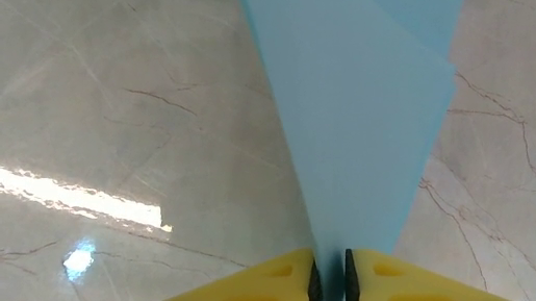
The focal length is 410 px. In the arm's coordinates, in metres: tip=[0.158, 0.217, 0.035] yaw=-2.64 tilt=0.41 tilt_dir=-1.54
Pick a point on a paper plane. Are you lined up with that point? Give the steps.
Paper plane: at (349, 72)
Going straight down, the gripper lands at: (334, 269)
Offset right in the picture ≈ 0.011 m
Offset up in the picture ≈ 0.044 m
Picture right, in the arm's axes = (cos(yaw), sin(yaw)) = (cos(-2.64), sin(-2.64)) = (-0.877, -0.481)
Picture up, in the arm's axes = (-sin(yaw), cos(yaw)) = (0.481, -0.877)
Move = offset right × picture right + offset up × picture up = 0.011 × (-0.877, -0.481) + 0.044 × (0.481, -0.877) = (0.012, -0.044) m
Target = tip + move = (0.158, 0.217) + (0.012, -0.044) = (0.170, 0.173) m
Distance to move = √(0.012² + (-0.044)²) = 0.046 m
Lined up (within 0.02 m)? 0.046 ≥ 0.02, so no
